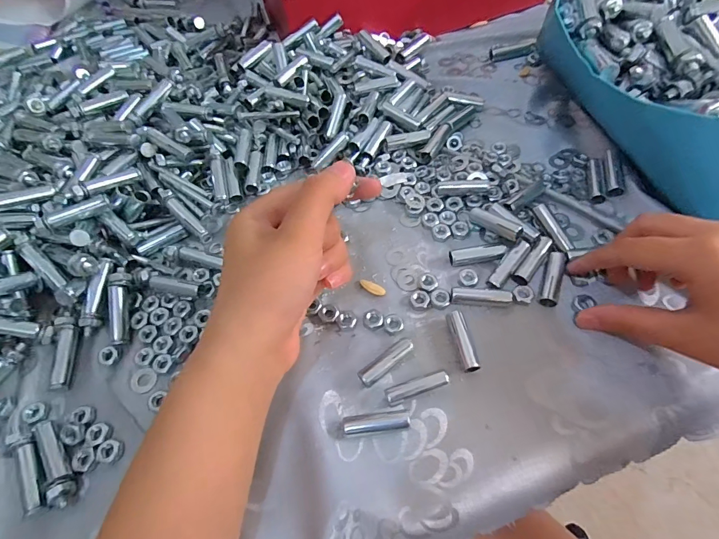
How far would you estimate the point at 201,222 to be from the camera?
0.320m

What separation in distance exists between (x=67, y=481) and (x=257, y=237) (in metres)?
0.183

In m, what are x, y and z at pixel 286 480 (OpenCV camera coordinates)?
(-0.041, 0.119, 0.222)

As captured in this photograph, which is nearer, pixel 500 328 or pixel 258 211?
pixel 258 211

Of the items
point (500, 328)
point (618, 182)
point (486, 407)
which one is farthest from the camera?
point (618, 182)

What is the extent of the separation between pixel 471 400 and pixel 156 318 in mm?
223

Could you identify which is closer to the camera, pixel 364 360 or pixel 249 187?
pixel 364 360

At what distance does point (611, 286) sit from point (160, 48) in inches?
19.48

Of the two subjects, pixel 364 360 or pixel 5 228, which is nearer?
pixel 364 360

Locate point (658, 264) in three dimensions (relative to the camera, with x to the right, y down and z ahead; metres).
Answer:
(0.162, -0.003, 0.213)

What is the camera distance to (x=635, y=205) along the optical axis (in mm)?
294

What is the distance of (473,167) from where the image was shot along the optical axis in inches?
12.84

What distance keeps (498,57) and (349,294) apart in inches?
12.19

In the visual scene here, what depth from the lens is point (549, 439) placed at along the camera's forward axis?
226 millimetres

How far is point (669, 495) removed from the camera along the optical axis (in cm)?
83.7

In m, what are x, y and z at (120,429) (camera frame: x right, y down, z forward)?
(-0.150, 0.100, 0.247)

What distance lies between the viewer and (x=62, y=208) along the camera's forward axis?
295 mm

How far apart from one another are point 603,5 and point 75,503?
1.587 ft

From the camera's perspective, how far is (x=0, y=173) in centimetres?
30.9

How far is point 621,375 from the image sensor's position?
23.9cm

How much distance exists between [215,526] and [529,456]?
0.551ft

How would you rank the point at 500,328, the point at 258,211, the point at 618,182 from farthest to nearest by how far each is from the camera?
the point at 618,182
the point at 500,328
the point at 258,211

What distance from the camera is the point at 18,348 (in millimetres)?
276
